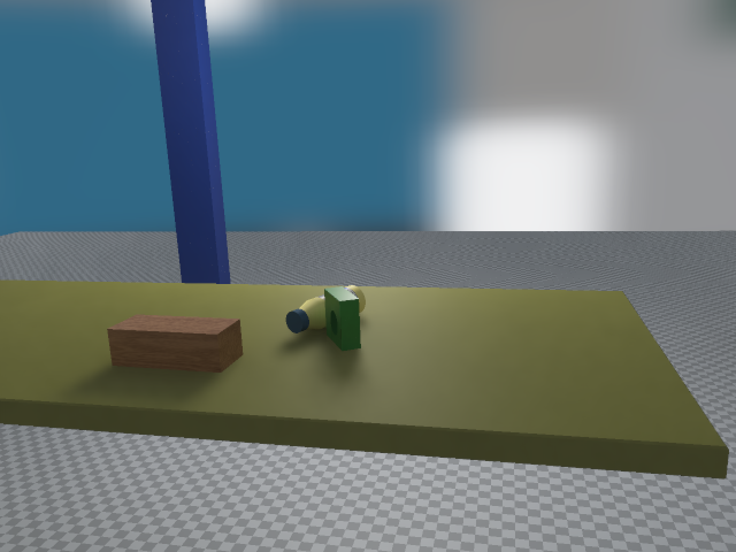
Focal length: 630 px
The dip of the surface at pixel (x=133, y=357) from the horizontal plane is 90 degrees.
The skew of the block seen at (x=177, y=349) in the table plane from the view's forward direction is 75 degrees.
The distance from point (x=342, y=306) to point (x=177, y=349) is 197 millimetres.
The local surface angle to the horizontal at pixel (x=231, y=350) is 90 degrees.
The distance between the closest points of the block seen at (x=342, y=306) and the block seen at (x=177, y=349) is 114 millimetres.
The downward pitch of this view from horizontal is 13 degrees.
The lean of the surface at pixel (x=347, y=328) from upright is 0 degrees.
